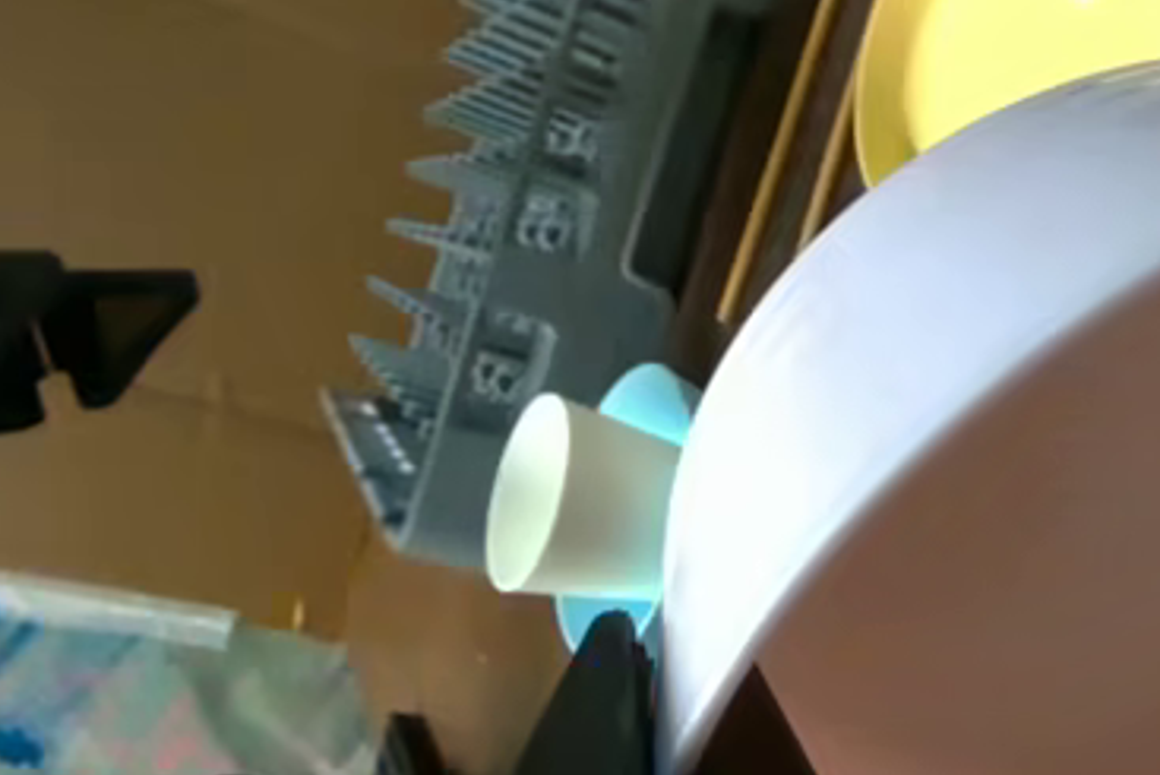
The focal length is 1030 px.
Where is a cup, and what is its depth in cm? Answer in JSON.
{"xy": [583, 469], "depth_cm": 36.1}
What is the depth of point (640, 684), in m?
0.078
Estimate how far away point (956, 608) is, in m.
0.132
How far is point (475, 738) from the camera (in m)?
0.616
